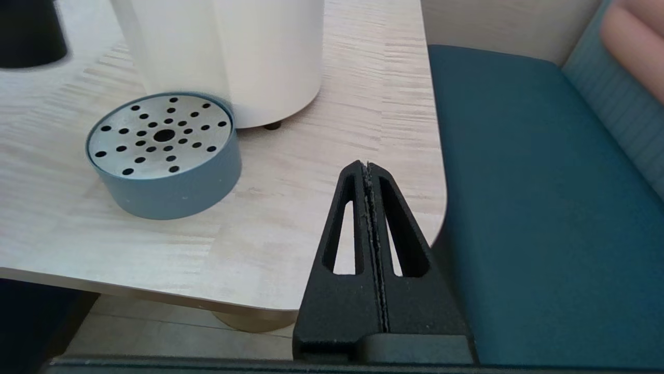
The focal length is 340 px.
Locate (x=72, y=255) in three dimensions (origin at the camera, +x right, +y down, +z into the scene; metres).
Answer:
(-0.201, 0.052, 0.254)

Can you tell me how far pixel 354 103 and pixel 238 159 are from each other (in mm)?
168

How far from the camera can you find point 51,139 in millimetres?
352

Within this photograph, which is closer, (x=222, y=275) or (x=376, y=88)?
(x=222, y=275)

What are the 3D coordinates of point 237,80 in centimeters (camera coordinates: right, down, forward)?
(-8.9, -10.0, 31.0)

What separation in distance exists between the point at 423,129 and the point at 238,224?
0.752 feet

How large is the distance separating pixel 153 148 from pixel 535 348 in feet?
1.77

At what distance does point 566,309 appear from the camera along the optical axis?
0.50 m

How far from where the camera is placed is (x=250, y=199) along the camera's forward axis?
0.29m

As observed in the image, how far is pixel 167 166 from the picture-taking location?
260mm

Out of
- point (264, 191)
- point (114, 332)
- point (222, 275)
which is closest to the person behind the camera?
point (222, 275)

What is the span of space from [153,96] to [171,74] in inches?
1.27

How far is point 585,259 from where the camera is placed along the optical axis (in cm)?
55.7

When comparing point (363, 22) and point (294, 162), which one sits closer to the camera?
point (294, 162)

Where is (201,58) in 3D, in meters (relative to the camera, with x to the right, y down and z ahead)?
(-0.116, -0.113, 0.291)

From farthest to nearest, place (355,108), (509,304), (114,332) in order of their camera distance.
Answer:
1. (114,332)
2. (509,304)
3. (355,108)

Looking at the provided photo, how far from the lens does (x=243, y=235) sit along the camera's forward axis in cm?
27.1

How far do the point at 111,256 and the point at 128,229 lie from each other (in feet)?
0.08

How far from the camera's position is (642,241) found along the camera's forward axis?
60.1 cm

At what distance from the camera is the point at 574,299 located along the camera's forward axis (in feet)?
1.66

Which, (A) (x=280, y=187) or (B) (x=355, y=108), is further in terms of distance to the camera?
(B) (x=355, y=108)

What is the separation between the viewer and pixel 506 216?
2.008 feet

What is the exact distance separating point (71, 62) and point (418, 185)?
0.50 meters
